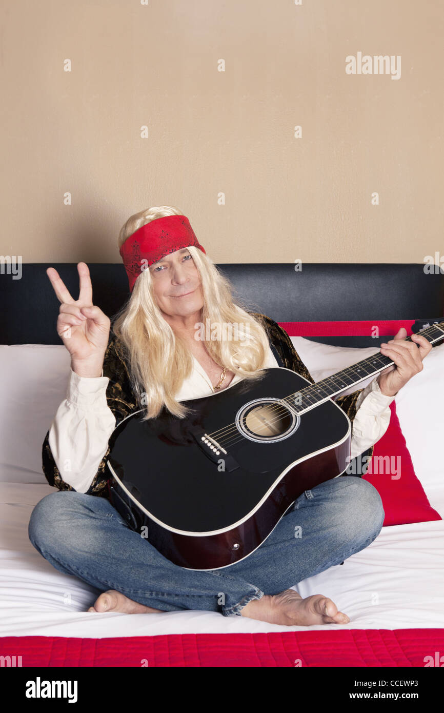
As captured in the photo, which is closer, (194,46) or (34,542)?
(34,542)

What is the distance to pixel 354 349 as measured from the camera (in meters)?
2.12

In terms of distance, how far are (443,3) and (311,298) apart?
1277 millimetres

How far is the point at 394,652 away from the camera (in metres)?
1.03

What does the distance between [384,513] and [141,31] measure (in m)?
1.97

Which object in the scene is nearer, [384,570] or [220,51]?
[384,570]

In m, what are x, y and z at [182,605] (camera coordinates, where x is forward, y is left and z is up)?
(1.25, 0.08, -0.52)

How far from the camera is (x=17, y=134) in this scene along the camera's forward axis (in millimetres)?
2318

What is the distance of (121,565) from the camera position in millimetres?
1257

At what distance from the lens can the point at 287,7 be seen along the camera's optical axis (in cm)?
234

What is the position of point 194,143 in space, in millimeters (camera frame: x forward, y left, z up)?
(2357, 108, 837)

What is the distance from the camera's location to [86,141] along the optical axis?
2.33 meters

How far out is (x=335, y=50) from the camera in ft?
7.78

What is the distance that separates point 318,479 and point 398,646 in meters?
0.40

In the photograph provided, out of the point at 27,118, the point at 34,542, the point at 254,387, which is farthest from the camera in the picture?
the point at 27,118

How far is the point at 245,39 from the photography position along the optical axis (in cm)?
234

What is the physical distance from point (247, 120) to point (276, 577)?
177 centimetres

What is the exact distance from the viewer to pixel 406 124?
242cm

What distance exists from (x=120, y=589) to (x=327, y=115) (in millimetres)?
1953

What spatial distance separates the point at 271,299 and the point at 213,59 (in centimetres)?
96

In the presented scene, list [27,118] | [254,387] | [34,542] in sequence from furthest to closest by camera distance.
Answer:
[27,118]
[254,387]
[34,542]

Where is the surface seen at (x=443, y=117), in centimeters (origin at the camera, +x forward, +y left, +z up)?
(241, -89, 96)

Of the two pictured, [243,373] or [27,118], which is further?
[27,118]
